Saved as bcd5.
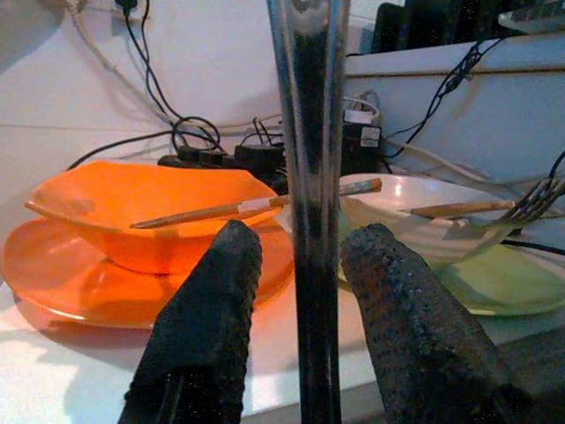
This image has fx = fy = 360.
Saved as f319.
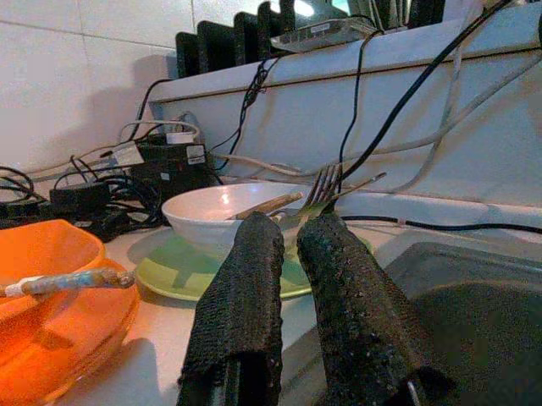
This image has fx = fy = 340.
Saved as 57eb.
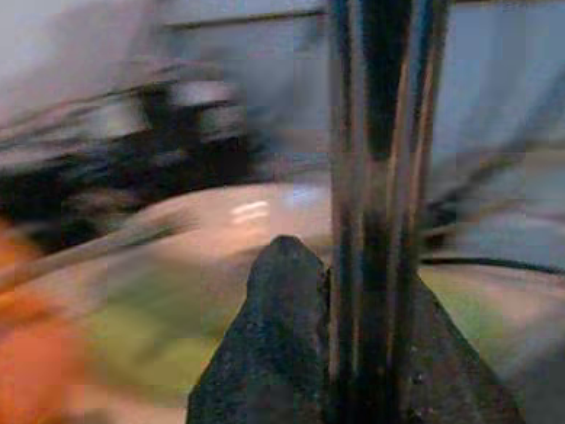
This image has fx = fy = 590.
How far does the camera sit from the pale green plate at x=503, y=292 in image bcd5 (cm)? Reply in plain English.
Roughly 27.8 centimeters from the viewpoint.

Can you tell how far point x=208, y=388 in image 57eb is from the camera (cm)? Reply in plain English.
It's roughly 6.6 centimeters from the lens.

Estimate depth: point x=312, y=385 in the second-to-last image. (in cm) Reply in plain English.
Somewhere near 19.2 centimeters.

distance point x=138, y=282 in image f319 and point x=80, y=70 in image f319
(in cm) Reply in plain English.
55.0 centimeters or so.

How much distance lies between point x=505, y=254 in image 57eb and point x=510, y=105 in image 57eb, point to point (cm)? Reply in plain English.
Around 10.7 centimeters, point to point.

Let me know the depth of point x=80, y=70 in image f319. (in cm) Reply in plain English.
67.3 centimeters.

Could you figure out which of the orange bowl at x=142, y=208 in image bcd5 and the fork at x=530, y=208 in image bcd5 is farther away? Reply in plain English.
The orange bowl is more distant.

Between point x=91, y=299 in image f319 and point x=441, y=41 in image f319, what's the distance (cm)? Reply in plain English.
I'd say 41.6 centimeters.

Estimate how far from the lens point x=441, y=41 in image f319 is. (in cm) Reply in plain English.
Close to 36.2 centimeters.

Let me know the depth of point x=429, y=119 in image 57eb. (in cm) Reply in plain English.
That's 5.9 centimeters.

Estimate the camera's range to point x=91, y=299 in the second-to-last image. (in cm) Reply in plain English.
25.7 centimeters.

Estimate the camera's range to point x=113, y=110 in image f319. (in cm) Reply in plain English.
About 72.3 centimeters from the camera.

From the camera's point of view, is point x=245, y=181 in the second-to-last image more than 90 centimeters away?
nope

